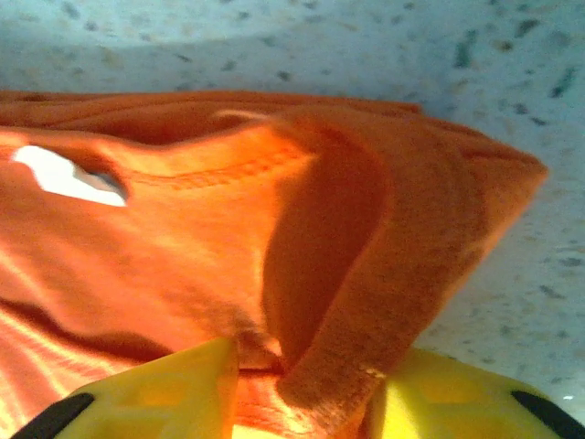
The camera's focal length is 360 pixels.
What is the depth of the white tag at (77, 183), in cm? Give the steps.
Physical size ≈ 3.2 cm
Edges: (13, 156), (126, 204)
Size in the image = √((126 − 13)² + (204 − 156)²) = 123 px
Distance = focal length × physical size / size in the image = 360 × 3.2 / 123 = 9.4 cm
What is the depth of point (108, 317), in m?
0.108
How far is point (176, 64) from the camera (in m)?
0.086
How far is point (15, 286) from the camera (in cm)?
11.2
